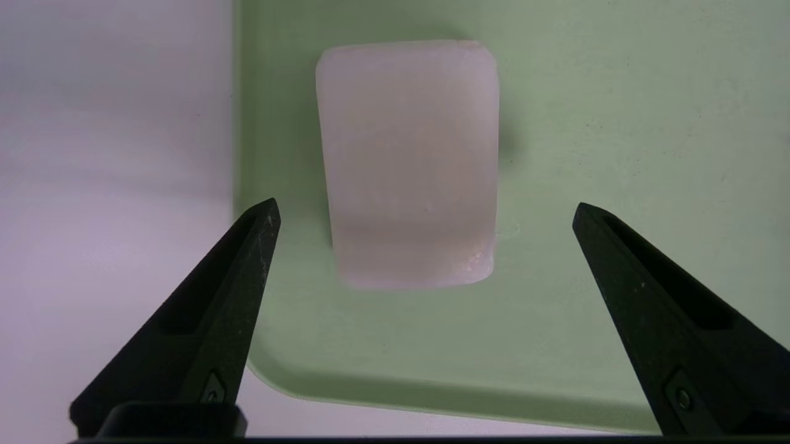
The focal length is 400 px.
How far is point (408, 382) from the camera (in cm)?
19.4
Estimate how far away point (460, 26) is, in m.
0.15
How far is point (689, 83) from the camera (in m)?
0.15
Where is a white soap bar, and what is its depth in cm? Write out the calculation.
Location: (407, 155)
Edge pixels: (404, 41), (421, 287)
Span in pixels = √((421 − 404)² + (287 − 41)²) = 247 px
Real span ≈ 8.4 cm
Distance from the camera = focal length × real span ÷ span in pixels = 400 × 8.4 ÷ 247 = 13.6 cm
